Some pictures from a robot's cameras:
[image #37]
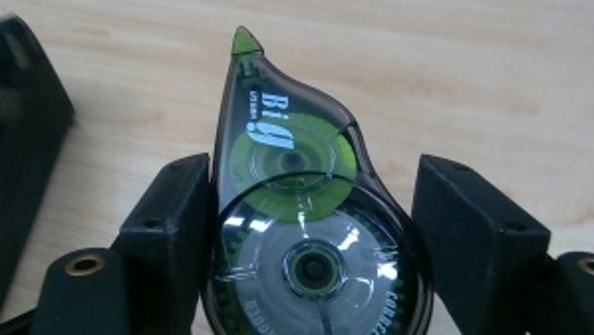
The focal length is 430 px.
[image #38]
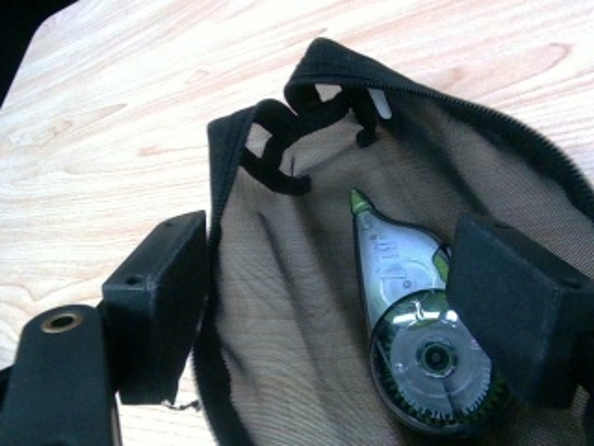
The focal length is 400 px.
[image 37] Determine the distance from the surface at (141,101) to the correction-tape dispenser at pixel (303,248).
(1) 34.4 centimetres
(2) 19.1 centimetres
2
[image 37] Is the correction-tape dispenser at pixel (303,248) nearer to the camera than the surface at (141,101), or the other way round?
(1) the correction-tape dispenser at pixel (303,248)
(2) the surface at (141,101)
1
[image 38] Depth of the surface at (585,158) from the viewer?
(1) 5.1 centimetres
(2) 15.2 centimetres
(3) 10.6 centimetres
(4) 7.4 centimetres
2
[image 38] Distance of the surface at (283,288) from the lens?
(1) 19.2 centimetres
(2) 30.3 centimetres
1
